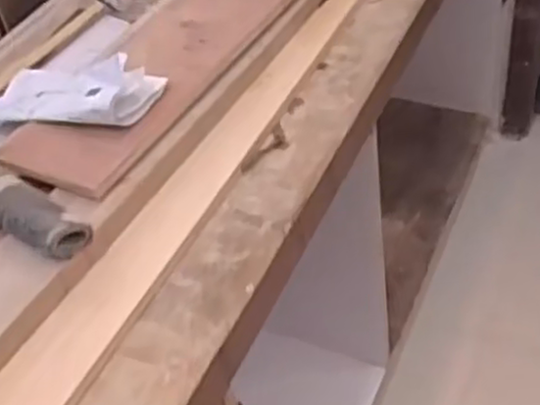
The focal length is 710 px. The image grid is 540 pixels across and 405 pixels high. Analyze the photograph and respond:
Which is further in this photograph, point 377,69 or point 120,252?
point 377,69

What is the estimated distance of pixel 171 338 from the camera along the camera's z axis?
2.623 feet

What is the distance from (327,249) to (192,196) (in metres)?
0.43

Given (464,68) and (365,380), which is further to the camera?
(464,68)

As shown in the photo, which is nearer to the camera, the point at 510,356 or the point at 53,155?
the point at 53,155

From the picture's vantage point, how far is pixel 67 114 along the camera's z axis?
0.95 metres

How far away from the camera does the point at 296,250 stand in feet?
2.94

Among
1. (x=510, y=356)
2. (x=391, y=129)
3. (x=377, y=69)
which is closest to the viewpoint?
(x=377, y=69)

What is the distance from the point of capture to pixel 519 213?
2.07 metres

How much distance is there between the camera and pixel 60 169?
0.95 m

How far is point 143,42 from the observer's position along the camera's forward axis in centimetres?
110.6

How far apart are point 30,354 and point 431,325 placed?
125.8 cm

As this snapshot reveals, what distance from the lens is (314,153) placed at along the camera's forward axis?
974mm

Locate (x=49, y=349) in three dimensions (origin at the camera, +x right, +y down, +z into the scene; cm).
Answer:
(-22.8, 15.6, 78.9)

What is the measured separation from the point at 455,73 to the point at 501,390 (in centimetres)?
97.1

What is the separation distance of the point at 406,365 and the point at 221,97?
996 millimetres

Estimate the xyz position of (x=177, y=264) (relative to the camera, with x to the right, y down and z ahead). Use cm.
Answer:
(-10.7, 7.4, 87.2)

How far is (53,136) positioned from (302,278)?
0.54 metres

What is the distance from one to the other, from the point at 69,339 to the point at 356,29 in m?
0.68

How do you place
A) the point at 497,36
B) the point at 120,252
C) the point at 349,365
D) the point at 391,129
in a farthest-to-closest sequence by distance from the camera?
1. the point at 391,129
2. the point at 497,36
3. the point at 349,365
4. the point at 120,252

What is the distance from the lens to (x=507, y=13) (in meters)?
1.93

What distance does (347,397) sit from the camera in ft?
4.72

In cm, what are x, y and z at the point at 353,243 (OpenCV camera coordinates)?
(15.6, 7.6, 130.4)
